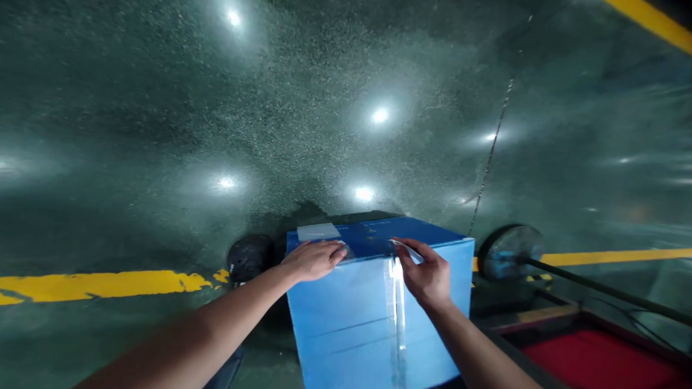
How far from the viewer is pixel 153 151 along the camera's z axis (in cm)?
43.5

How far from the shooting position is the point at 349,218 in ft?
2.128

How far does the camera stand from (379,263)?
0.389 m

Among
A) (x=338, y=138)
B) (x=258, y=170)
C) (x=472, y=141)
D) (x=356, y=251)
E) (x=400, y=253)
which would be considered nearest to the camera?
(x=400, y=253)

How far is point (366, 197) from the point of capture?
64.6 centimetres

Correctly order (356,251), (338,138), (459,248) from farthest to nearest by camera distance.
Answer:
(338,138), (459,248), (356,251)

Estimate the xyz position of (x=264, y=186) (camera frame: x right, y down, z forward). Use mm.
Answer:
(-254, -32, 535)

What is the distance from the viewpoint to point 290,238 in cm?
51.2

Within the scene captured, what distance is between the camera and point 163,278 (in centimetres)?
50.5

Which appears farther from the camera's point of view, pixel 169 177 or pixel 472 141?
pixel 472 141

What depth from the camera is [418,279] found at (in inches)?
11.63

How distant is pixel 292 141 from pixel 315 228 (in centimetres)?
36.4

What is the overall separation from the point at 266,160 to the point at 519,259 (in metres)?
1.326

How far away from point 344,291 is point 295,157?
0.482m

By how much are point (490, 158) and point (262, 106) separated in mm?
928

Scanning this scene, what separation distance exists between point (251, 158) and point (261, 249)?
0.366 meters

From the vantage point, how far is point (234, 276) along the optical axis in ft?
1.670

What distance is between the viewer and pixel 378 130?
614mm

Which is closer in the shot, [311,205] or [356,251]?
[356,251]

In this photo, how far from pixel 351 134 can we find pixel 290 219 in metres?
0.423

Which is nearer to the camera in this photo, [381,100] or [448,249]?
[448,249]

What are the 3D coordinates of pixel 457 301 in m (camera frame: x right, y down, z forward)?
(0.290, 0.372, 0.486)

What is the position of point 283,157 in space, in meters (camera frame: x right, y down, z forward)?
(-0.193, -0.150, 0.535)
